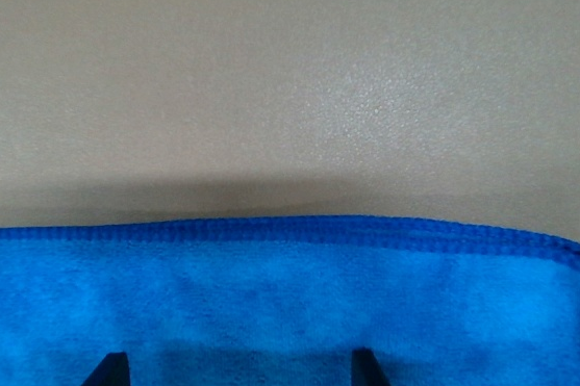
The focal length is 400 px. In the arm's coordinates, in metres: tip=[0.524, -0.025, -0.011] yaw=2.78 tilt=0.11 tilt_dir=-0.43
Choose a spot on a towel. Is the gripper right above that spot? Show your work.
Towel: pixel (265, 307)
Spot straight below the gripper: (240, 361)
Error right in the image ~ 0.011 m
Error up in the image ~ 0.027 m
Image right, in the arm's axes = (cos(yaw), sin(yaw)) = (cos(2.78), sin(2.78)) = (-0.935, 0.354)
Image up, in the arm's axes = (-sin(yaw), cos(yaw)) = (-0.354, -0.935)
Move = error right * image right + error up * image up = 0.011 * (-0.935, 0.354) + 0.027 * (-0.354, -0.935) = (-0.020, -0.021) m
Target = tip + move = (0.524, -0.025) + (-0.020, -0.021) = (0.504, -0.046) m
Distance to move = sqrt((-0.020)**2 + (-0.021)**2) = 0.029 m
Lined up (within 0.02 m)? 0.029 >= 0.02, so no
